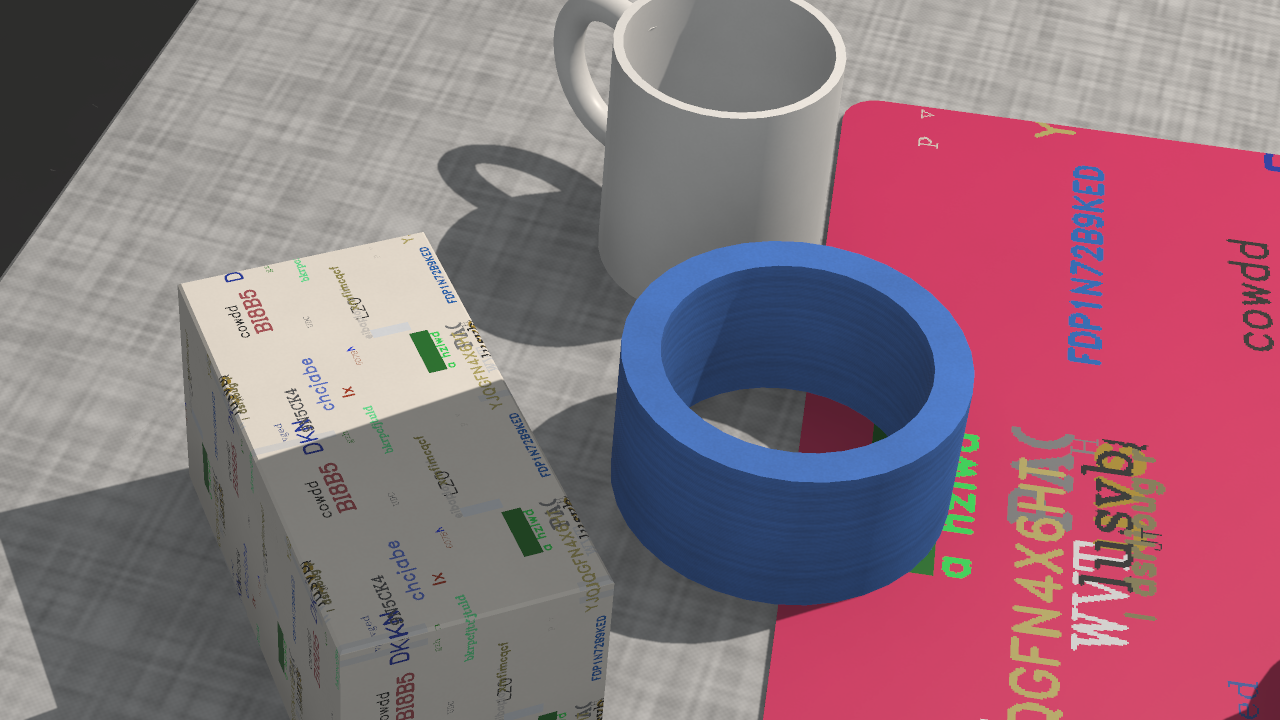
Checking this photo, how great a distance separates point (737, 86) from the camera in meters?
0.862

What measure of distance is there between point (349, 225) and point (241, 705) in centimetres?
19.7

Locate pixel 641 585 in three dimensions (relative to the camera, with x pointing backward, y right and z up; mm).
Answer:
(-759, 0, -62)

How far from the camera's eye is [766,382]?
2.676ft

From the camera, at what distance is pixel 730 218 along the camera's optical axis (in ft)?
2.669

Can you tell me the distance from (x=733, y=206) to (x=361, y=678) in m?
0.224

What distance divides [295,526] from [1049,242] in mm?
310

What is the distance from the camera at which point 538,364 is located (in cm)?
82.2

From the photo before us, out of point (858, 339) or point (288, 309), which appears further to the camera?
point (858, 339)

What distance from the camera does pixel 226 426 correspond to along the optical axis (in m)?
0.707

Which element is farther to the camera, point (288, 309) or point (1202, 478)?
point (1202, 478)

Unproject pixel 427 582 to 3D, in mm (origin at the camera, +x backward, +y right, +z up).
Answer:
(-655, -51, -53)

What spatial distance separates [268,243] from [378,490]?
0.197 m

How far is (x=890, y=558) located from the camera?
29.67 inches

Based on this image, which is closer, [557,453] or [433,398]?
[433,398]

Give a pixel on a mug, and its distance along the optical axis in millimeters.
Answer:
(694, 153), 799 millimeters

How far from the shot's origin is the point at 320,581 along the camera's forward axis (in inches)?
25.72

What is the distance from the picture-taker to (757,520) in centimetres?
73.3

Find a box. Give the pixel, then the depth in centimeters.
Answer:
[386,496], 67.5 centimeters
